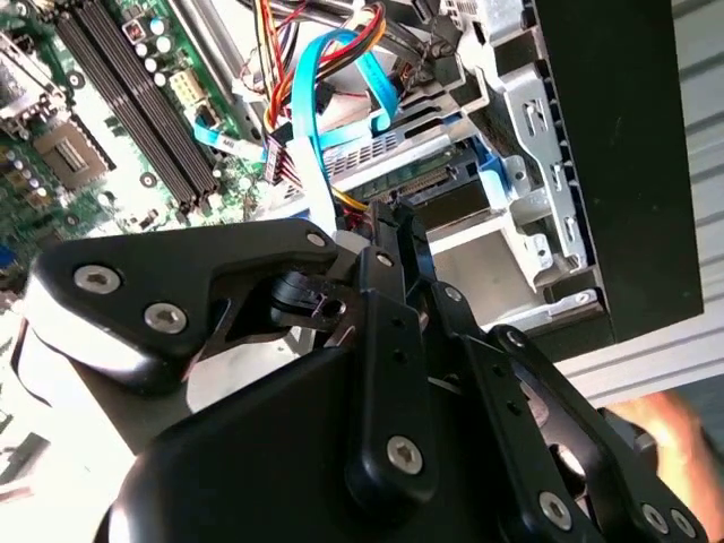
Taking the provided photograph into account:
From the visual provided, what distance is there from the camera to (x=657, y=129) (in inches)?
5.52

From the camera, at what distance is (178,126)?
0.954 ft

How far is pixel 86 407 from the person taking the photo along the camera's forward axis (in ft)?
0.217

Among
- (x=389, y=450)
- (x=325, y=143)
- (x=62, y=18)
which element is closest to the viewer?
(x=389, y=450)

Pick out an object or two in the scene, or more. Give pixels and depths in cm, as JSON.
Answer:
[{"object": "disk", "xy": [444, 188], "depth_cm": 17.4}]

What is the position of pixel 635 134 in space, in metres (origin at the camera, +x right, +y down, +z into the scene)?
(0.087, -0.043, 0.141)

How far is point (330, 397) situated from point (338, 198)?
9.0 cm

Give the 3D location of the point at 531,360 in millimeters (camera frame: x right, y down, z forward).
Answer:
(44, 24, 116)

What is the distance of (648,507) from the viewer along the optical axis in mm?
84

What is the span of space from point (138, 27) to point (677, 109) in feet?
0.908

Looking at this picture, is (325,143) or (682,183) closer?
(682,183)

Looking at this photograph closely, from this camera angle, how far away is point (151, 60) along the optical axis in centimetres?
26.6

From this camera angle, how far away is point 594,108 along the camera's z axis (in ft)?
0.449

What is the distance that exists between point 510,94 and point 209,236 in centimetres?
10.4

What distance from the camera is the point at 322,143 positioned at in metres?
0.237

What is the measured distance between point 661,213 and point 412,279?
0.313 ft

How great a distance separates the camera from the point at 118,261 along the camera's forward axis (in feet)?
0.250

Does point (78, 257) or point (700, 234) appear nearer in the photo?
point (78, 257)
